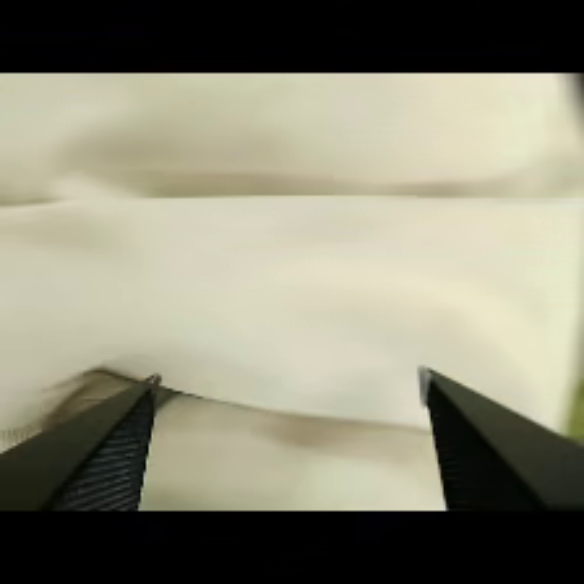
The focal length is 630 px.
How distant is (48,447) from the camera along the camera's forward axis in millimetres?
88

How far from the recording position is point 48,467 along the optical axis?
0.082 meters

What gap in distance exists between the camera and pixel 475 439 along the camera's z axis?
9.3cm

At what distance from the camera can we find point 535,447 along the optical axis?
8.7 cm

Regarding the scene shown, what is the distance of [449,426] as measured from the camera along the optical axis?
105 mm
